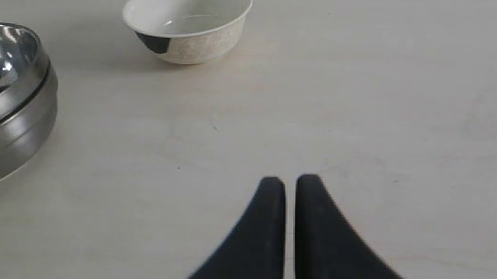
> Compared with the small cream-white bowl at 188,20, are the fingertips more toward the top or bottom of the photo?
bottom
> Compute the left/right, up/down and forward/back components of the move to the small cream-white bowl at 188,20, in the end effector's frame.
left by 10.8 centimeters, down by 3.6 centimeters and forward by 39.6 centimeters
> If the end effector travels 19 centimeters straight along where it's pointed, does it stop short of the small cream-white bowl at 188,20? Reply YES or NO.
YES
